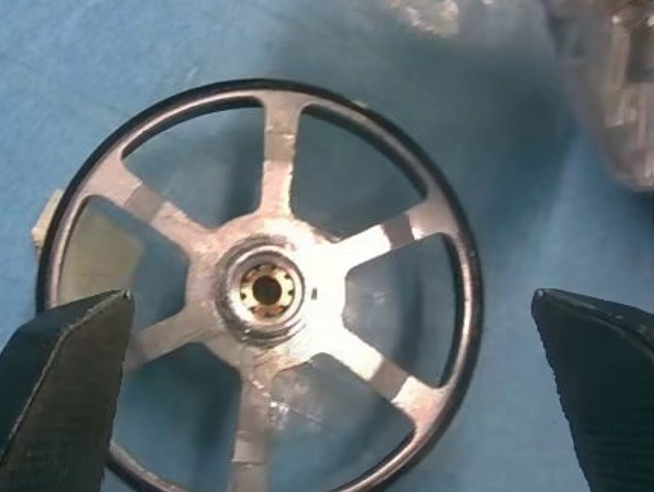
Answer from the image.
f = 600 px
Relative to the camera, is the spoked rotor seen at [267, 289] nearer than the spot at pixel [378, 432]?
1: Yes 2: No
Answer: 1
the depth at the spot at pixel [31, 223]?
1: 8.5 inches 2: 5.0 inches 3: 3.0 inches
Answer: 2
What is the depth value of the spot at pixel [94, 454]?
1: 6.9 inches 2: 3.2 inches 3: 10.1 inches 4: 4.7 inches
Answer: 2
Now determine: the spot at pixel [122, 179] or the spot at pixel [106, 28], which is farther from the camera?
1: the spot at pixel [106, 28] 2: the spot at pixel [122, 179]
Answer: 1
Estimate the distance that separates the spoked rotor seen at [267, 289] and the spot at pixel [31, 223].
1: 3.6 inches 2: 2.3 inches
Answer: 2
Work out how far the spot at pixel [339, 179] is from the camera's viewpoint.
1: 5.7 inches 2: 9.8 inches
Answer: 1
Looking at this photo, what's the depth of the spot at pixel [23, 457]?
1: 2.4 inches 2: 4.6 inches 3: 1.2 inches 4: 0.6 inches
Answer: 1
